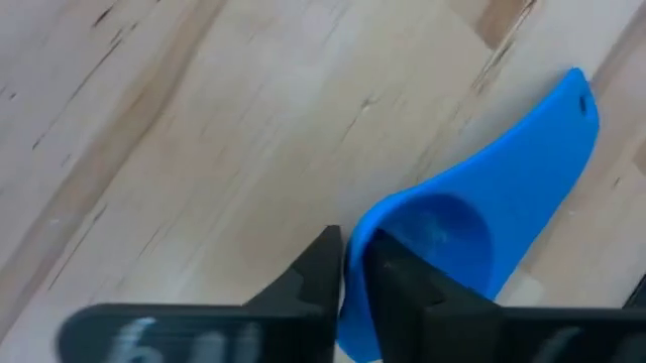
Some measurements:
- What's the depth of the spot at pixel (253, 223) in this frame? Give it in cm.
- 10.6 centimeters
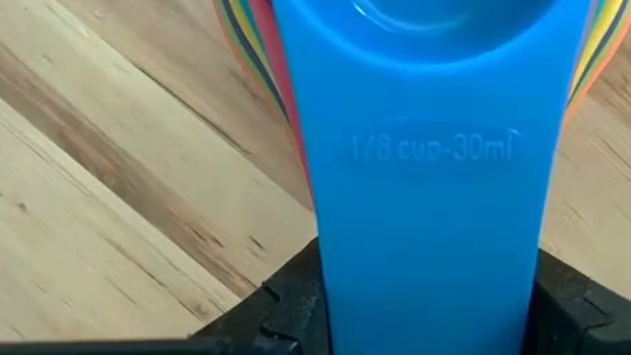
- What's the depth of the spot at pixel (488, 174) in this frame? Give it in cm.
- 6.6 centimeters
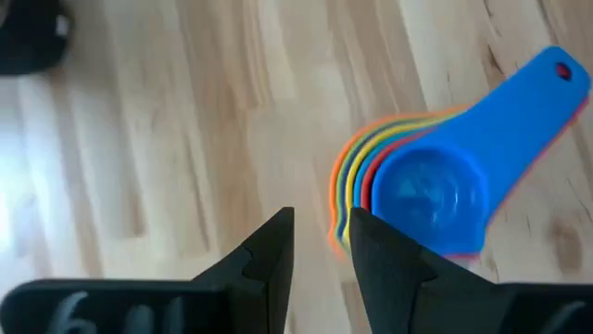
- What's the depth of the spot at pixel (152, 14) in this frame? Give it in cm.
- 23.9 centimeters
